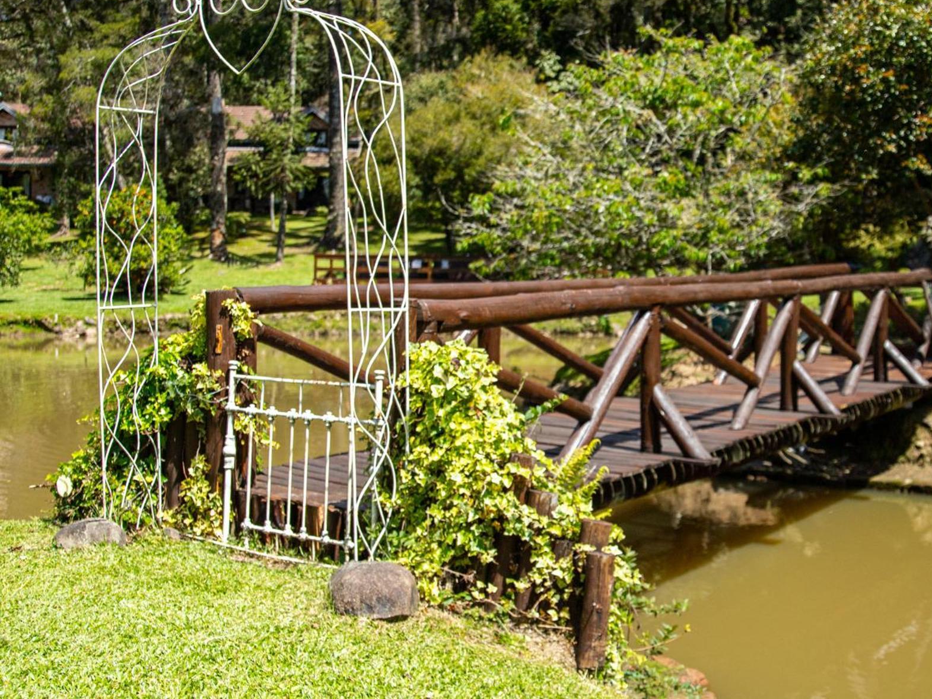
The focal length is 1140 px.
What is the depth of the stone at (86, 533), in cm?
589.5
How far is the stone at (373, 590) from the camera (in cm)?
497.3
